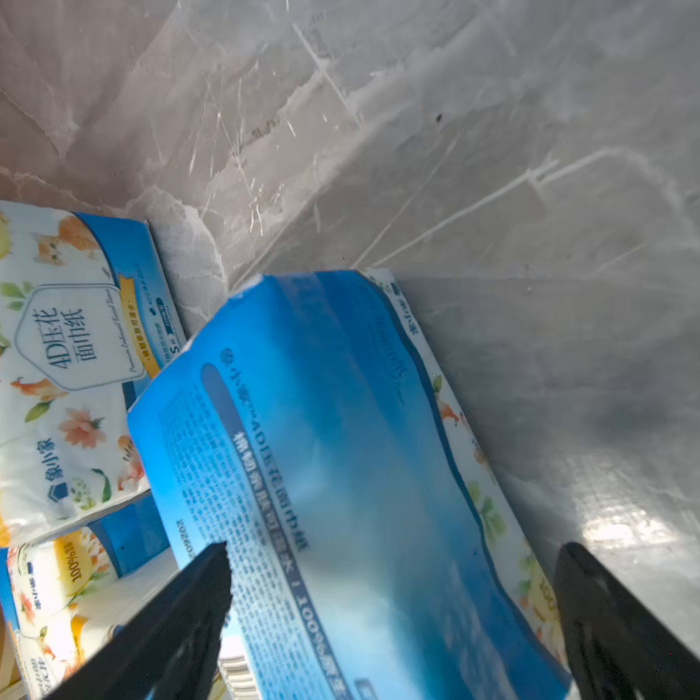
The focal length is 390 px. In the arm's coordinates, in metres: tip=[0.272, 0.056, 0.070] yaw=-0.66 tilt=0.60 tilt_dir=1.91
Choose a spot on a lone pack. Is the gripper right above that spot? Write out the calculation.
Lone pack: pixel (331, 424)
Spot straight below the gripper: (396, 567)
Error right in the image ≈ -0.017 m
Error up in the image ≈ 0.031 m
Image right, in the arm's axes = (cos(yaw), sin(yaw)) = (cos(-0.66), sin(-0.66)) = (0.790, -0.613)
Image up, in the arm's axes = (-sin(yaw), cos(yaw)) = (0.613, 0.790)
Move = error right × image right + error up × image up = -0.017 × (0.790, -0.613) + 0.031 × (0.613, 0.790) = (0.006, 0.035) m
Goal = tip + move = (0.272, 0.056) + (0.006, 0.035) = (0.278, 0.091) m
Length of the move = √(0.006² + 0.035²) = 0.036 m
Lined up (within 0.02 m)? 0.036 ≥ 0.02, so no
